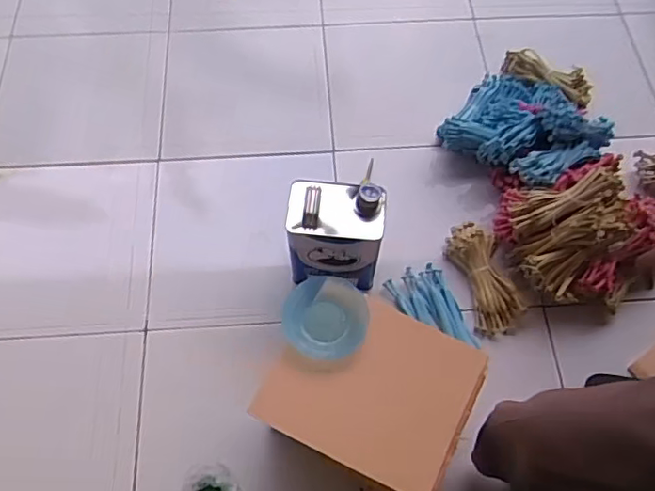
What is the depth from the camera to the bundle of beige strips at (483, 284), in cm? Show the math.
Edges: (461, 224), (507, 332)
Actual size parallel to the image plane ≈ 23.3 cm
Size in the image = sqrt((507 - 461)^2 + (332 - 224)^2) = 117 px
Focal length ≈ 570 px
Depth = focal length * actual size / size in the image = 570 * 23.3 / 117 = 113.5 cm
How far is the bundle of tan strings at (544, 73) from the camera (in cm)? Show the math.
Edges: (505, 54), (591, 92)
Actual size parallel to the image plane ≈ 21.8 cm
Size in the image = sqrt((591 - 505)^2 + (92 - 54)^2) = 94 px
Depth = focal length * actual size / size in the image = 570 * 21.8 / 94 = 132.2 cm
